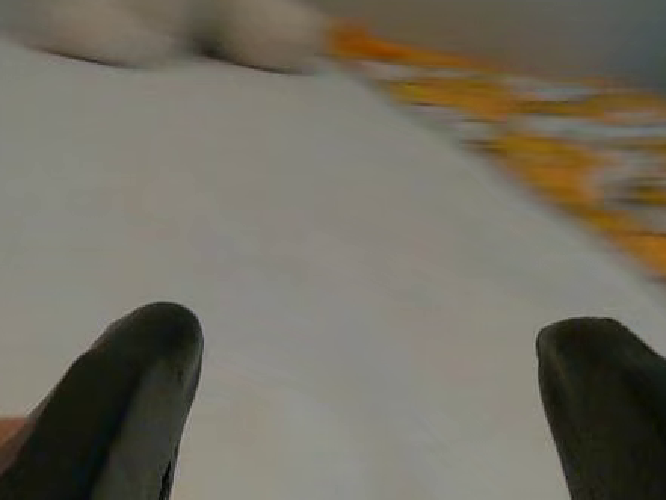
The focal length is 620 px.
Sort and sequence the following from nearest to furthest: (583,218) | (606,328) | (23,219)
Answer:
1. (606,328)
2. (23,219)
3. (583,218)

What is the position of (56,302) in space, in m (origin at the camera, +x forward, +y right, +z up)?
(0.379, -0.174, -0.033)

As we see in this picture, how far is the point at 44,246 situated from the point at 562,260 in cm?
44.3

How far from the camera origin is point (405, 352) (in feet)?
1.338

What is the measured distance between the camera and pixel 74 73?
2.608 feet

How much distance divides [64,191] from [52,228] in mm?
65

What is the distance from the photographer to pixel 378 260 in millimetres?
510

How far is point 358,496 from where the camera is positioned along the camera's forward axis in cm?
29.4

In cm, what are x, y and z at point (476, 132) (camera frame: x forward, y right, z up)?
(87.4, 20.1, 16.4)

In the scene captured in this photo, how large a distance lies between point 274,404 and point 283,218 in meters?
0.233

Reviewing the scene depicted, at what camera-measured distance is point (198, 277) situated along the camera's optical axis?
1.434 ft

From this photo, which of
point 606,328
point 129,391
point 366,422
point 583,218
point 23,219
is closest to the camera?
point 129,391

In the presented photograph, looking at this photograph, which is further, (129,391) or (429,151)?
(429,151)

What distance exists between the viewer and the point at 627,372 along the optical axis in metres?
0.080

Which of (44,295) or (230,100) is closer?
(44,295)

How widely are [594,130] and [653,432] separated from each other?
1.017 meters

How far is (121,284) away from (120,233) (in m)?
0.071

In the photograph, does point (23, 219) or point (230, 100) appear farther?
point (230, 100)

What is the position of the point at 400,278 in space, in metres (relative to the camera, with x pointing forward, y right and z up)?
(0.493, 0.054, -0.024)

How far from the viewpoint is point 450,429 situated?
351 mm

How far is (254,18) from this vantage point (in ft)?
3.111

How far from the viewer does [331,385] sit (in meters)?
0.363

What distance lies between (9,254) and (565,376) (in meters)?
0.412
